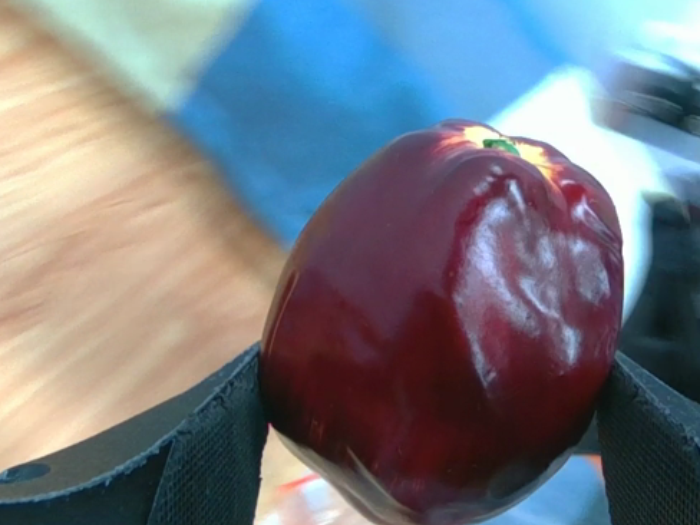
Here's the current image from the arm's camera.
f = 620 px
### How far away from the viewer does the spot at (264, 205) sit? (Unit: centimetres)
44.4cm

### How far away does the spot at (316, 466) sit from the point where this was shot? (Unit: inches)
5.1in

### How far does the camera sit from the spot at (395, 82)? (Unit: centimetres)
39.2cm

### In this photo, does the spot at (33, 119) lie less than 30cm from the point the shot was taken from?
nope

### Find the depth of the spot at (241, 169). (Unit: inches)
17.5in

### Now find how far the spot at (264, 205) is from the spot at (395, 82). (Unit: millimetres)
125mm

